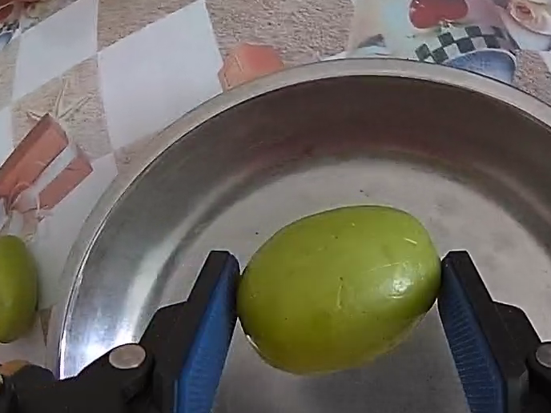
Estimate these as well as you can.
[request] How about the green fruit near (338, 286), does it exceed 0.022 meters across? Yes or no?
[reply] Yes.
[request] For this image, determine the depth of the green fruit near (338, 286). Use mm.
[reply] 97
